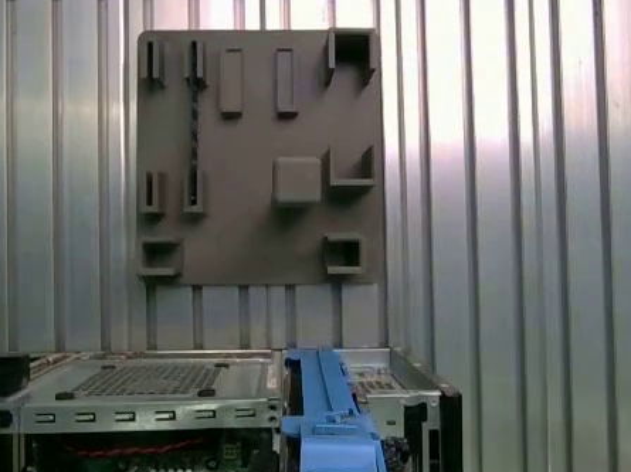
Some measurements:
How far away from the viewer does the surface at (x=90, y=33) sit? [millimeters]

478 millimeters

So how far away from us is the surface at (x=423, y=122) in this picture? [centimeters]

49.3 centimeters

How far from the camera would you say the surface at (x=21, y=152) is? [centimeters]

46.9 centimeters

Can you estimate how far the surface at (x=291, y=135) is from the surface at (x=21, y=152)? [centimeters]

23.1 centimeters

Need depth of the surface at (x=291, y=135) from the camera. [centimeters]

47.4 centimeters

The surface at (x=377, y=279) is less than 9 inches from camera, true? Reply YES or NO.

NO

